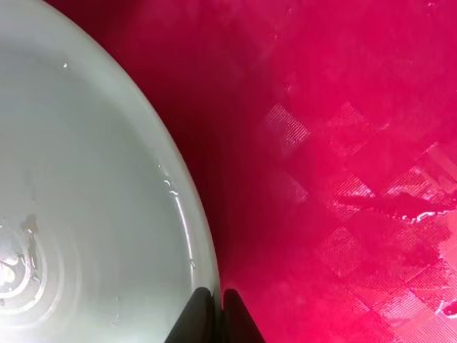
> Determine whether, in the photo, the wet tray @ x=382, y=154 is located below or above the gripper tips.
above
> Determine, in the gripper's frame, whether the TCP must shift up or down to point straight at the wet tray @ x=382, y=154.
up
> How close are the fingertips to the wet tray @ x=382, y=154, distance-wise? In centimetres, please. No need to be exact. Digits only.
6
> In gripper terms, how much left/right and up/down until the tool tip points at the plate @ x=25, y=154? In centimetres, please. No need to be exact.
left 7; up 3
